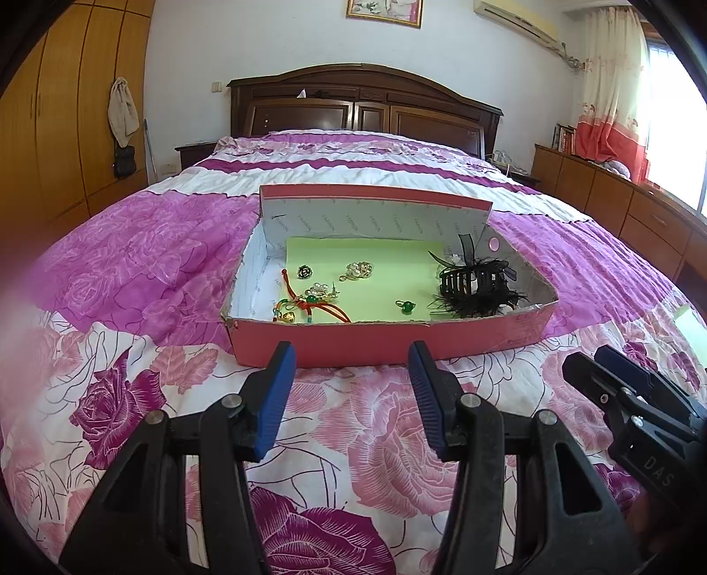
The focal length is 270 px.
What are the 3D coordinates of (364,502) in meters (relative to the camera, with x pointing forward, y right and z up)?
(0.105, 0.008, -0.114)

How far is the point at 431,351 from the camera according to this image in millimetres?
185

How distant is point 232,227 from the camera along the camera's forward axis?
326mm

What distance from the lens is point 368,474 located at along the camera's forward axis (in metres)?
0.120

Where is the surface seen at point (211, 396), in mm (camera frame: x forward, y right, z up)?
(149, -89, -74)

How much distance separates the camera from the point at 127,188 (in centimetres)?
148.2

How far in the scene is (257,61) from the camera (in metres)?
1.395

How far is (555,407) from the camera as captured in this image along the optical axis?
5.84 inches

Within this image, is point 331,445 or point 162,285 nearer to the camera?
point 331,445

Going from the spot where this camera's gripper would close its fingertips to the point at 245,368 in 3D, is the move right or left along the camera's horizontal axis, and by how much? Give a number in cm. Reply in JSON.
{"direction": "left", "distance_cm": 7.2}

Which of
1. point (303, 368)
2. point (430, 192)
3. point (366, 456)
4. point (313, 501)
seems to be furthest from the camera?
point (430, 192)

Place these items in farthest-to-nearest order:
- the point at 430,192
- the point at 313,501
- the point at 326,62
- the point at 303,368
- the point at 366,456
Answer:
1. the point at 326,62
2. the point at 430,192
3. the point at 303,368
4. the point at 366,456
5. the point at 313,501

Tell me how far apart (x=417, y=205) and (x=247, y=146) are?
119.3 cm

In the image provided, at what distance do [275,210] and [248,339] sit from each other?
160 millimetres

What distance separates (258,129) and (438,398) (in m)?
1.962

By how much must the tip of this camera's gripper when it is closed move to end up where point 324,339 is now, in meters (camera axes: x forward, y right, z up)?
(0.034, -0.015, 0.000)

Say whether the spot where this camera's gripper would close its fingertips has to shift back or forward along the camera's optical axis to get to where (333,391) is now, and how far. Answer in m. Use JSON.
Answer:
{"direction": "forward", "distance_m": 0.037}

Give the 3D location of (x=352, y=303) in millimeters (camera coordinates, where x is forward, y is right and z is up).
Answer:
(247, 3, -19)

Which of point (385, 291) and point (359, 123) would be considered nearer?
point (385, 291)

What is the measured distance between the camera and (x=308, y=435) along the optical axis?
0.139 meters

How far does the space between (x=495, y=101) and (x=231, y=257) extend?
2304 mm

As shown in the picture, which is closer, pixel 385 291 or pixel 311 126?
pixel 385 291

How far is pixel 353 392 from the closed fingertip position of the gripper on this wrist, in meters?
0.054

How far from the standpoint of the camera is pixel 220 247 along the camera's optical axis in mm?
300

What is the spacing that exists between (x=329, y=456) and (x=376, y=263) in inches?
8.54

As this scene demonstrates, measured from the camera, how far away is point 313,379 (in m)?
0.173

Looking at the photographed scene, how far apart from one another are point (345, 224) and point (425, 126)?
5.789 feet
